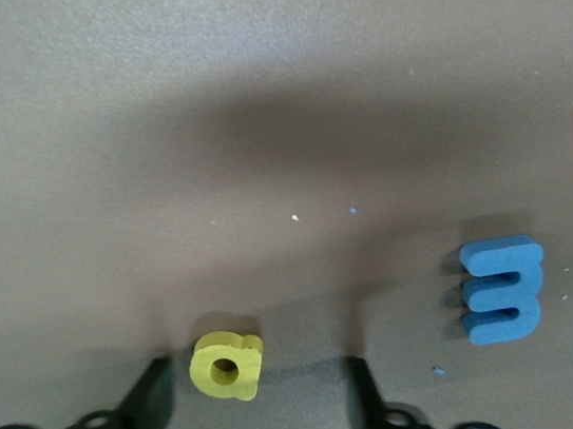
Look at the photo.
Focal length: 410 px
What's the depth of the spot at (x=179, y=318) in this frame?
Its depth is about 143 mm.
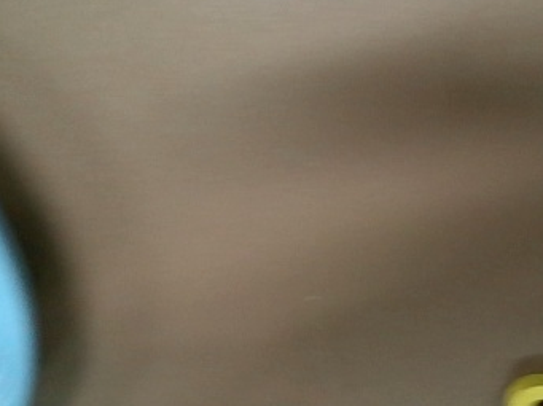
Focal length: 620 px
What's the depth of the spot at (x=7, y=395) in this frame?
Its depth is about 228 mm.
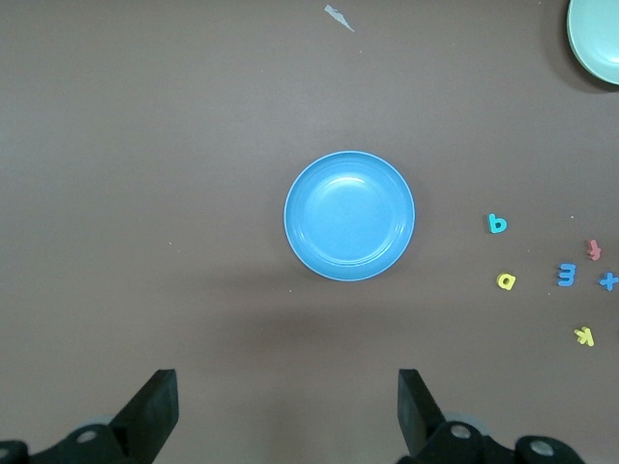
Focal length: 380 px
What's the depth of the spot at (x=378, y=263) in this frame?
Its depth is about 584 mm.
